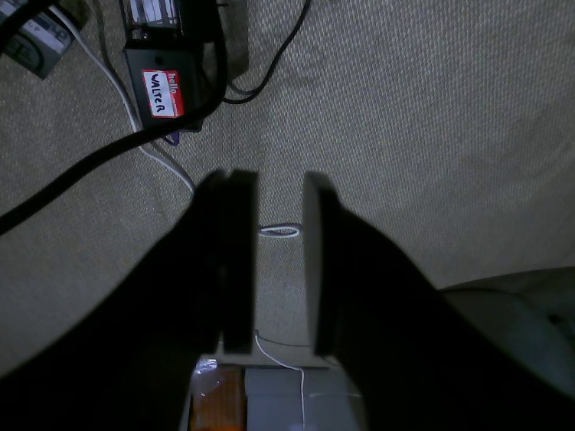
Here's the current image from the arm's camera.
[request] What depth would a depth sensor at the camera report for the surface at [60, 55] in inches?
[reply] Somewhere near 23.2 in.
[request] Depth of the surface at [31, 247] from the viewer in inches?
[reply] I'd estimate 36.4 in.
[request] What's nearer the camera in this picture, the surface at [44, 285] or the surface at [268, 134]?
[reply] The surface at [268, 134] is nearer.
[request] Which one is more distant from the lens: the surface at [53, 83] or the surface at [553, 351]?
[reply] The surface at [553, 351] is further away.
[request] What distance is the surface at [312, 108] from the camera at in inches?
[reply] Somewhere near 27.1 in.
